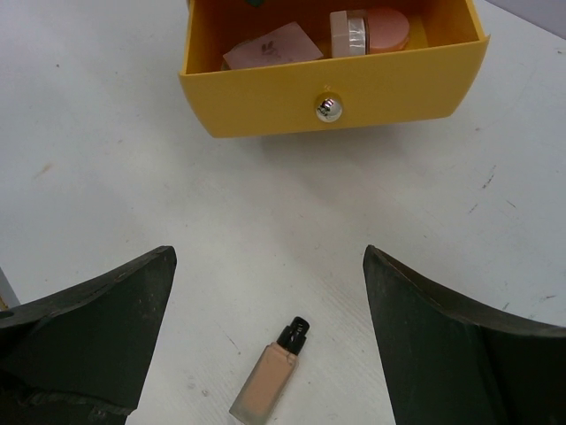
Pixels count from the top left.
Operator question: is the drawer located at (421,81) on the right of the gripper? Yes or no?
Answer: yes
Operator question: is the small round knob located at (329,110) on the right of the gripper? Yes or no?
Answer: yes
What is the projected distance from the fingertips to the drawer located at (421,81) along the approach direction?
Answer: approximately 163 millimetres
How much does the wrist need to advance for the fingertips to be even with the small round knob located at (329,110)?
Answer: approximately 152 millimetres
